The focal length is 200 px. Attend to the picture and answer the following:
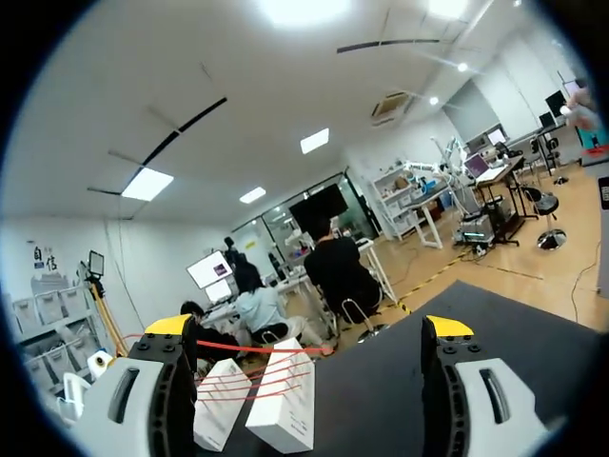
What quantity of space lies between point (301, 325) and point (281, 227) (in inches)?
153.83

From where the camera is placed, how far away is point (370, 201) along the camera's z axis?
15.930ft

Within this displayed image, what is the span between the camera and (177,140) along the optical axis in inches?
66.77

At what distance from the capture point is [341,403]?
286 mm

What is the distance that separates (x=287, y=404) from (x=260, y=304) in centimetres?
121.9

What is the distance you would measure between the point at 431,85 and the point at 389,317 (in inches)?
169.35

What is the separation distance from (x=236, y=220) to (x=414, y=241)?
484.6 centimetres

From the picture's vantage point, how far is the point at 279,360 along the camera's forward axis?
0.364 metres

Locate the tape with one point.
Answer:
[271,350]

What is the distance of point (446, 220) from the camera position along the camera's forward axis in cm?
341.8

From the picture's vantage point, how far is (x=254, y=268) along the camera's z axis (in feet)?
5.280

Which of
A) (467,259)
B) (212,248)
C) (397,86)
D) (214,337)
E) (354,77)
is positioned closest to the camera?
(214,337)

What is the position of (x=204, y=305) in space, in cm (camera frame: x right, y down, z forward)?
(-197.2, 135.2, 321.2)

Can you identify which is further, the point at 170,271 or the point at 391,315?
the point at 170,271

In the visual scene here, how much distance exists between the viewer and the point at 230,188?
12.265 feet

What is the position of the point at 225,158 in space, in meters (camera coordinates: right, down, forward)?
(-1.252, -1.112, 2.680)

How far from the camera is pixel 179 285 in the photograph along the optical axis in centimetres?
286.4

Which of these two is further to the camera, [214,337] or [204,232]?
[204,232]
